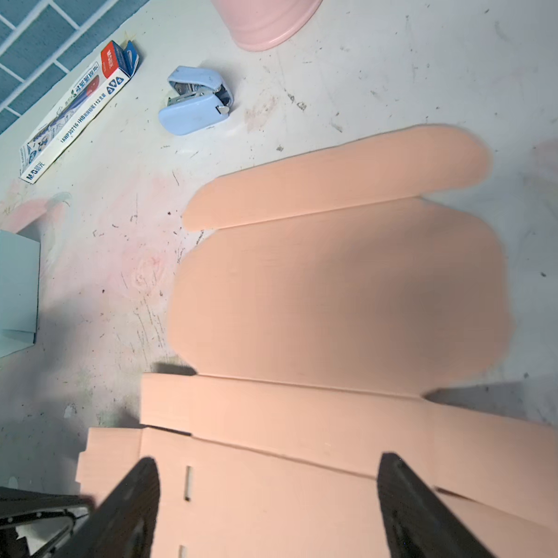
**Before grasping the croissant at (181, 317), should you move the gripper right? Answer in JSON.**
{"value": null}

**How much do the fingers need to go left or right to get in line with the paper box at (336, 289), in cm? Answer in JSON. Use signs: + is right.**
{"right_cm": 4.6}

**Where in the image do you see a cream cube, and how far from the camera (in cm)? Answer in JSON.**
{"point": null, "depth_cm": null}

